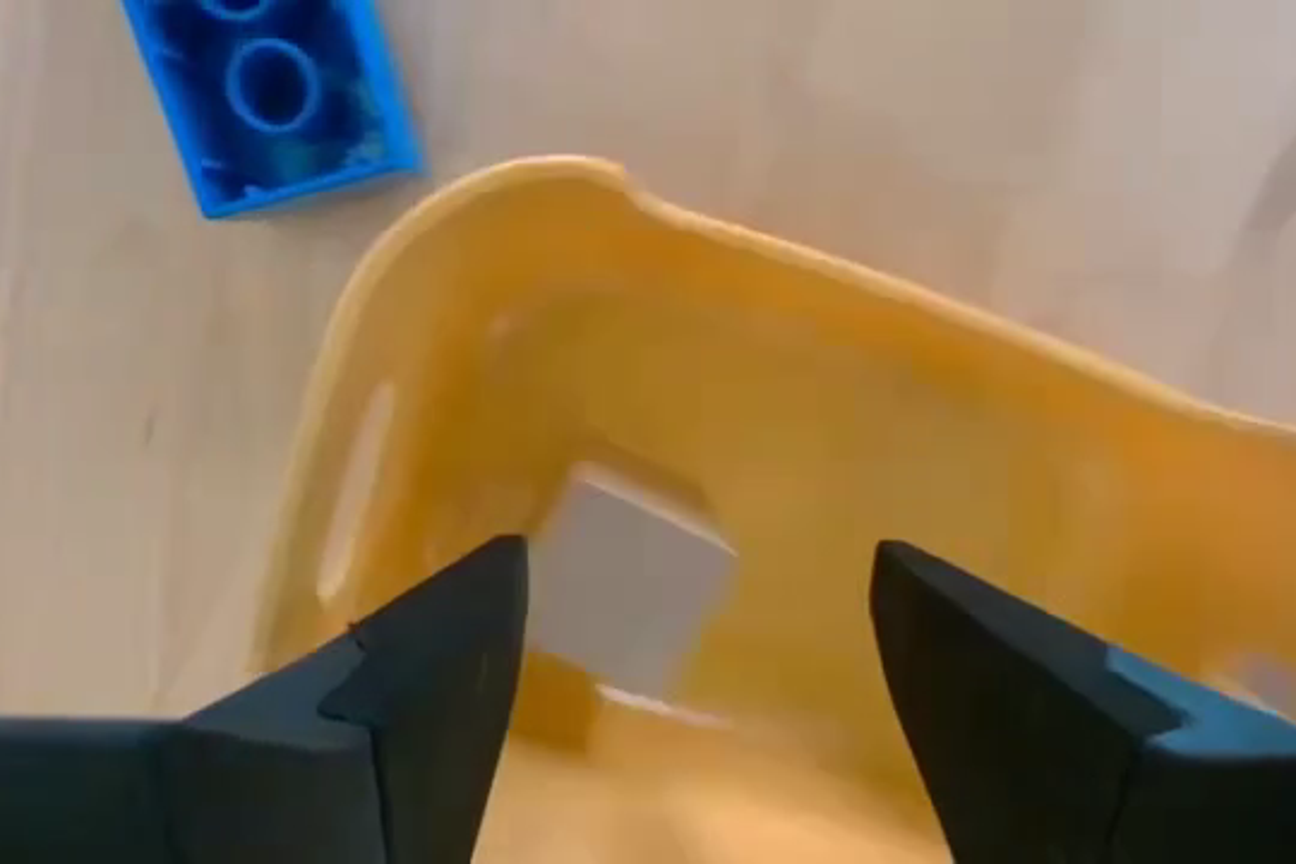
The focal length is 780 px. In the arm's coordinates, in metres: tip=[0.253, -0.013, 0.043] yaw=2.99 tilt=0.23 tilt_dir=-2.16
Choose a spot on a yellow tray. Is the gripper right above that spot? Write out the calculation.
Yellow tray: at (865, 411)
Spot straight below the gripper: (676, 529)
Offset right in the picture ≈ 0.042 m
Offset up in the picture ≈ 0.018 m
Picture right, in the arm's axes = (cos(yaw), sin(yaw)) = (cos(2.99), sin(2.99)) = (-0.989, 0.151)
Picture up, in the arm's axes = (-sin(yaw), cos(yaw)) = (-0.151, -0.989)
Move = offset right * picture right + offset up * picture up = 0.042 * (-0.989, 0.151) + 0.018 * (-0.151, -0.989) = (-0.044, -0.011) m
New position = tip + move = (0.253, -0.013) + (-0.044, -0.011) = (0.209, -0.024) m
Distance to move = sqrt((-0.044)^2 + (-0.011)^2) = 0.045 m
Lined up (within 0.02 m)? 0.045 >= 0.02, so no
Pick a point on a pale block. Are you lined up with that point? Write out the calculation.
Pale block: at (630, 577)
Spot straight below the gripper: (676, 529)
Offset right in the picture ≈ -0.009 m
Offset up in the picture ≈ -0.008 m
Picture right, in the arm's axes = (cos(yaw), sin(yaw)) = (cos(2.99), sin(2.99)) = (-0.989, 0.151)
Picture up, in the arm's axes = (-sin(yaw), cos(yaw)) = (-0.151, -0.989)
Move = offset right * picture right + offset up * picture up = -0.009 * (-0.989, 0.151) + (-0.008) * (-0.151, -0.989) = (0.010, 0.007) m
New position = tip + move = (0.253, -0.013) + (0.010, 0.007) = (0.263, -0.006) m
Distance to move = sqrt(0.010^2 + 0.007^2) = 0.012 m
Lined up (within 0.02 m)? 0.012 < 0.02, so yes
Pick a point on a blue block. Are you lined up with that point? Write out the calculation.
Blue block: at (270, 97)
Spot straight below the gripper: (676, 529)
Offset right in the picture ≈ -0.067 m
Offset up in the picture ≈ 0.073 m
Picture right, in the arm's axes = (cos(yaw), sin(yaw)) = (cos(2.99), sin(2.99)) = (-0.989, 0.151)
Picture up, in the arm's axes = (-sin(yaw), cos(yaw)) = (-0.151, -0.989)
Move = offset right * picture right + offset up * picture up = -0.067 * (-0.989, 0.151) + 0.073 * (-0.151, -0.989) = (0.055, -0.082) m
New position = tip + move = (0.253, -0.013) + (0.055, -0.082) = (0.308, -0.095) m
Distance to move = sqrt(0.055^2 + (-0.082)^2) = 0.099 m
Lined up (within 0.02 m)? 0.099 >= 0.02, so no
